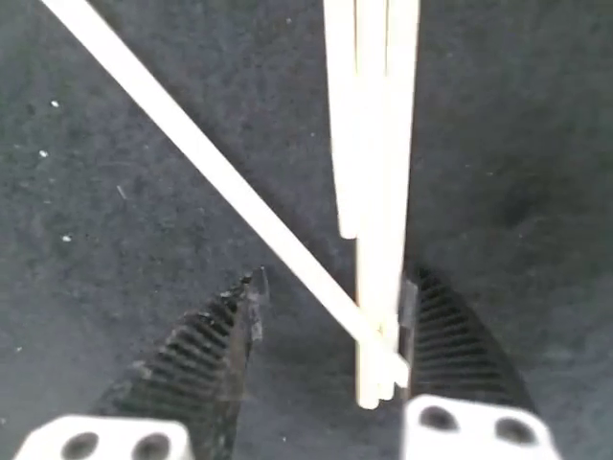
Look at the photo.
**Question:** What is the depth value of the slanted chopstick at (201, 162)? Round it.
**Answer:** around 0.11 metres

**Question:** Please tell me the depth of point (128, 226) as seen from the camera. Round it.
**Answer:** around 0.11 metres

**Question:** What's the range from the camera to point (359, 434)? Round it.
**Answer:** around 0.15 metres

